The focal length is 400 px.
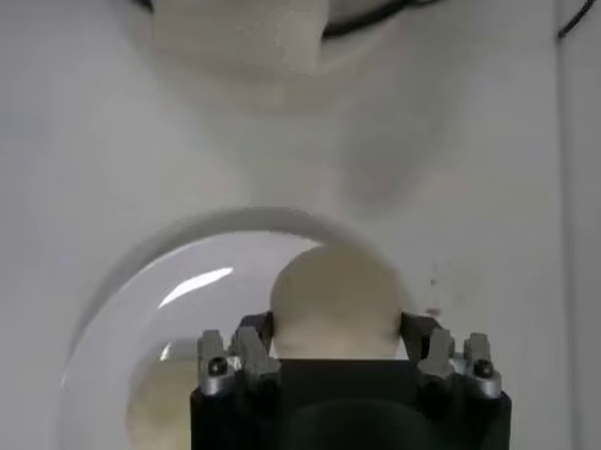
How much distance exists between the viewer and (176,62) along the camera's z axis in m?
0.41

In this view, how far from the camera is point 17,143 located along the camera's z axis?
1.275ft

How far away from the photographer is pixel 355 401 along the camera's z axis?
0.13 metres

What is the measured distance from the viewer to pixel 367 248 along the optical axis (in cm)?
42.0

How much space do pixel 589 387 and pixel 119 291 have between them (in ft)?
1.51

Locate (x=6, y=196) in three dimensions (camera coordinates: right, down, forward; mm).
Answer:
(-273, -27, 383)

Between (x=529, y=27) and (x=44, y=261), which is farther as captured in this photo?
(x=529, y=27)

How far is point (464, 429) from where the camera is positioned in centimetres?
12.7

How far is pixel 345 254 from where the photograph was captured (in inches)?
8.77

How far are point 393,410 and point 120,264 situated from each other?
1.081 feet

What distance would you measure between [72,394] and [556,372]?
0.49 m

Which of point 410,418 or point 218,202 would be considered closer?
point 410,418

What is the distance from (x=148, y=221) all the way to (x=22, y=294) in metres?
0.13

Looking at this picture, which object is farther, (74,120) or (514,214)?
(514,214)

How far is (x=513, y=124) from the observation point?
455mm

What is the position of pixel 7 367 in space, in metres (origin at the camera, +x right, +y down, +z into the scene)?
(-0.262, 0.128, 0.367)

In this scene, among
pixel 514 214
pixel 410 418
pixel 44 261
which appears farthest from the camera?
pixel 514 214

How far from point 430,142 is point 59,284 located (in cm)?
40.2

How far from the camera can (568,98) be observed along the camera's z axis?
0.41 meters

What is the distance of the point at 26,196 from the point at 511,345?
517mm

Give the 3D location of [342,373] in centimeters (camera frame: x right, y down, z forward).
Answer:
(1.6, 5.7, 15.3)

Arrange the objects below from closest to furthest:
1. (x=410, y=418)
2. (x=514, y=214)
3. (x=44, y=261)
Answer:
(x=410, y=418) → (x=44, y=261) → (x=514, y=214)

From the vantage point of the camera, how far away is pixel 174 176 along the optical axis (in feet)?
1.32
